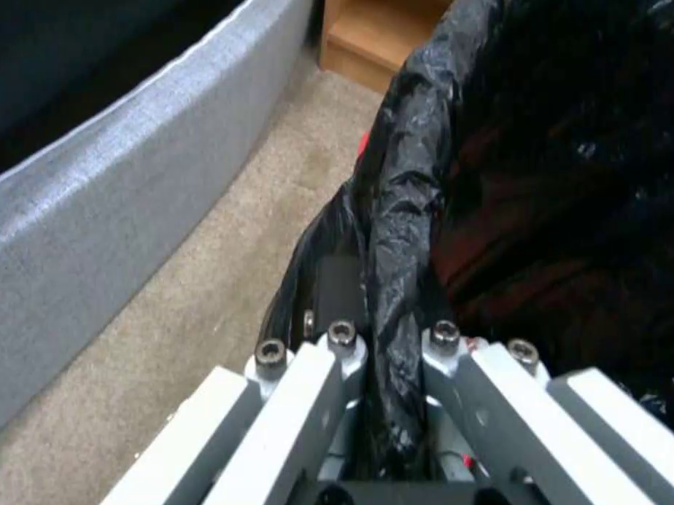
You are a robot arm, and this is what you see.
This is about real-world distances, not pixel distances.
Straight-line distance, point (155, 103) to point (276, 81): 0.271 m.
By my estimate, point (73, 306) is 0.377 m from the camera.
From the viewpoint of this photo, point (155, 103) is 0.379 m away.
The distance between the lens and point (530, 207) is 0.209 m.
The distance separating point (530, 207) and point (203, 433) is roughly 0.204 m.
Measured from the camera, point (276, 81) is 0.614 m away.
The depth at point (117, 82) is 0.349 m.
